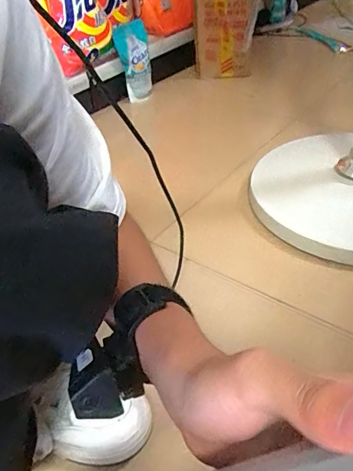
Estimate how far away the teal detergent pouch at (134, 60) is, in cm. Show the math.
Edges: (125, 22), (146, 99)
True size ≈ 24.5 cm
Size in pixels = sqrt((146 - 125)^2 + (99 - 22)^2) = 80 px
Focal length ≈ 420 px
Distance = focal length * true size / size in pixels = 420 * 24.5 / 80 = 128.6 cm
